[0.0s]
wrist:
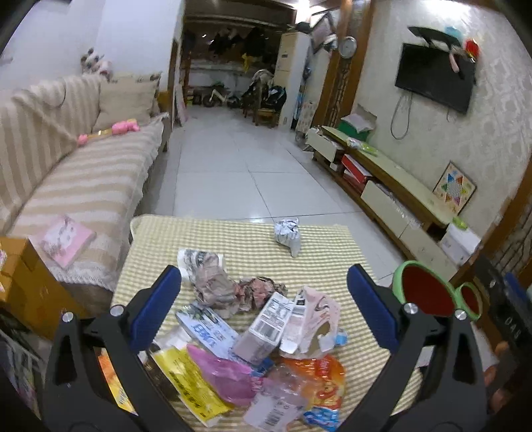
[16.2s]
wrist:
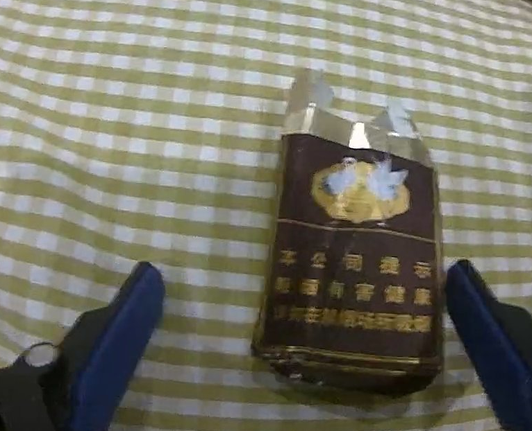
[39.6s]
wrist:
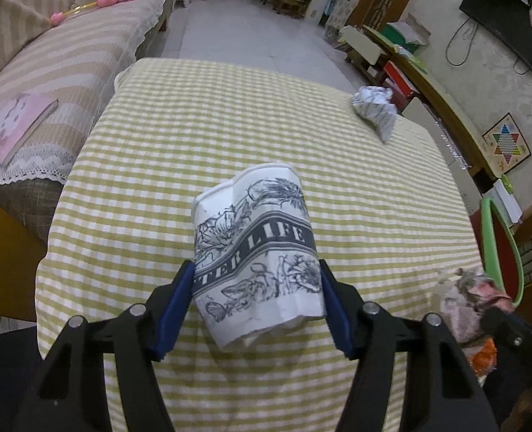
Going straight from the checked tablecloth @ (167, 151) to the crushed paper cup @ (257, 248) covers 130 mm.
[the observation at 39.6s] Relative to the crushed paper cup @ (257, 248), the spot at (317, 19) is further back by 2006 mm.
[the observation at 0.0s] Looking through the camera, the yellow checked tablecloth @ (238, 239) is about 441 mm away.
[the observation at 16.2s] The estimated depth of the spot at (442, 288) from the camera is 114 mm.
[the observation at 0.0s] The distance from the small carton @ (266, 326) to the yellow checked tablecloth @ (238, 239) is 245 mm.
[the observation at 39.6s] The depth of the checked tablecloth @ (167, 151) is 175 mm.
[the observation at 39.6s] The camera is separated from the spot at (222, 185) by 127 mm.
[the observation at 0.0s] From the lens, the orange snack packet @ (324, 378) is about 190 mm away.
